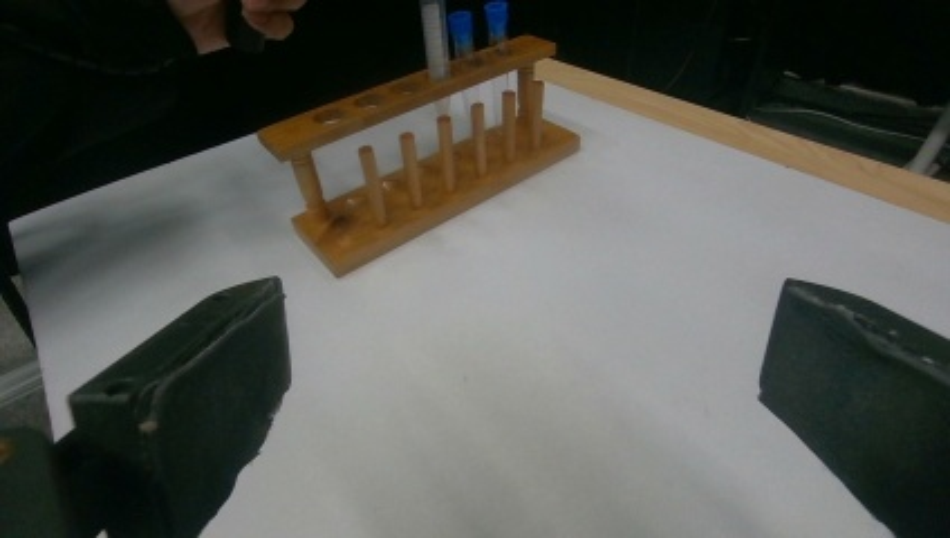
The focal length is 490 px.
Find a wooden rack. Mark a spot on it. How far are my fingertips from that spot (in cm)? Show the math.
Where the fingertips would meet: at (512, 306), depth ≈ 11.2 cm
Wooden rack: at (355, 227), depth ≈ 34.2 cm
Forward = object depth - fingertip depth = 34.2 - 11.2 = 23.0 cm
Right of the fingertips ≈ -9.2 cm
Down from the fingertips ≈ -3.8 cm
Total distance = √(forward² + right² + down²) = √(23.0² + (-9.2)² + (-3.8)²) = 25.1 cm
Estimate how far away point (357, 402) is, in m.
0.25
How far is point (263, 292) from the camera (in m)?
0.08
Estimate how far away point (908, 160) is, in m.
1.45
